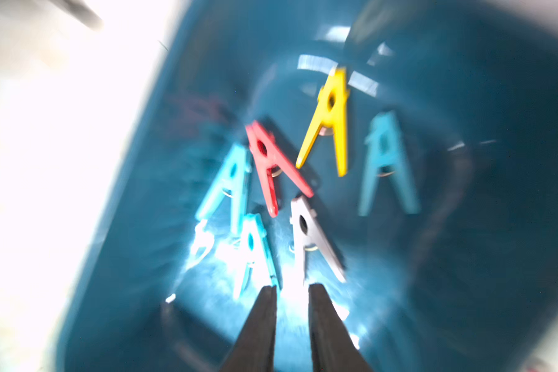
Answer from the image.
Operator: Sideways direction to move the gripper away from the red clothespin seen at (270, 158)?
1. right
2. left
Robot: 1. right
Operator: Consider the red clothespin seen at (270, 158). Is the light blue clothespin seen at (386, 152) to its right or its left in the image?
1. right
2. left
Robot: 1. right
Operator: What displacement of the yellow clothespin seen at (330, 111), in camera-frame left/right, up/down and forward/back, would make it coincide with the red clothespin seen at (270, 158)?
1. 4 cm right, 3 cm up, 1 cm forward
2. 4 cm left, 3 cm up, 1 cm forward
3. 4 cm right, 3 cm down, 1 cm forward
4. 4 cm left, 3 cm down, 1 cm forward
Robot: 4. 4 cm left, 3 cm down, 1 cm forward
